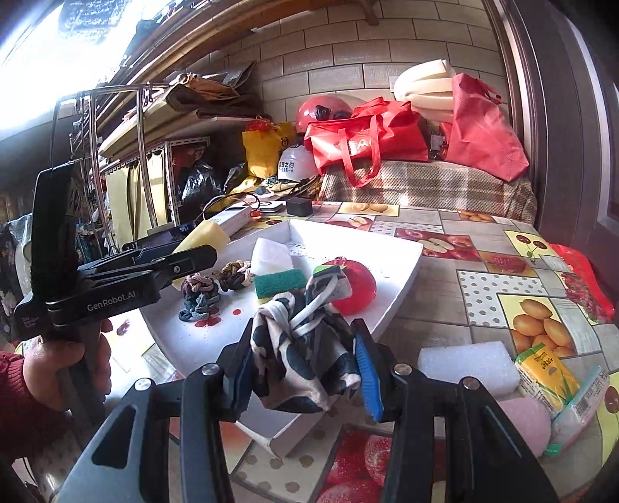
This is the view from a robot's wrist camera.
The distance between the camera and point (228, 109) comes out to 33 inches.
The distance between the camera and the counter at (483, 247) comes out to 14 inches.
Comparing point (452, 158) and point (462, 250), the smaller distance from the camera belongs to point (462, 250).
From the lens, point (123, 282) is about 4 inches away.
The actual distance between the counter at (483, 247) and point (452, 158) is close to 17 inches.
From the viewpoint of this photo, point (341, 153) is 27 inches away.
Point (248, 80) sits 40 inches from the camera.
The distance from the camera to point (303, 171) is 36 inches.
